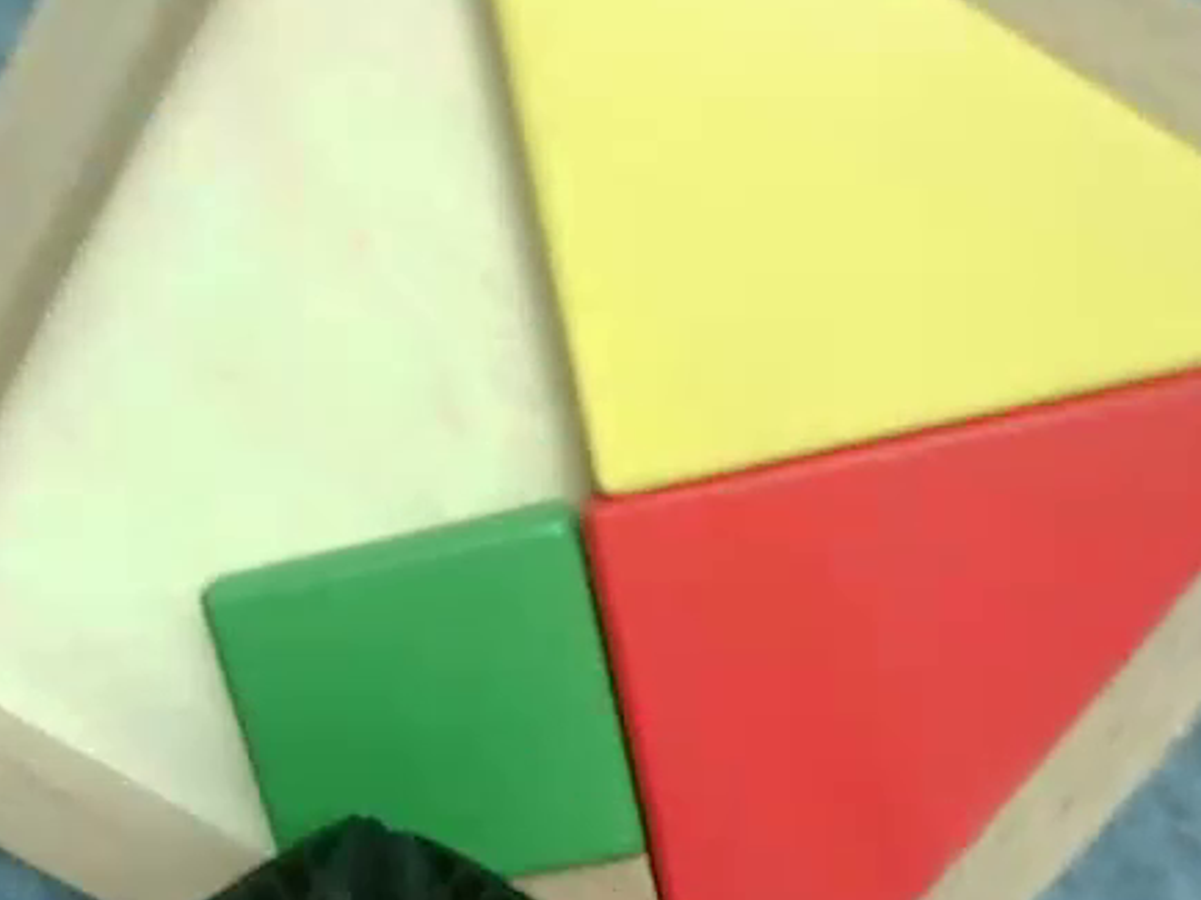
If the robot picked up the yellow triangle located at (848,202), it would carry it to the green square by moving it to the left in the frame.
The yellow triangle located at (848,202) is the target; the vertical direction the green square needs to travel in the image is up.
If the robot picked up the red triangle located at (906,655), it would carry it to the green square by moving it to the left in the frame.
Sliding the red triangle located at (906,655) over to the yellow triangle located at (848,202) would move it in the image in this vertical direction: up.
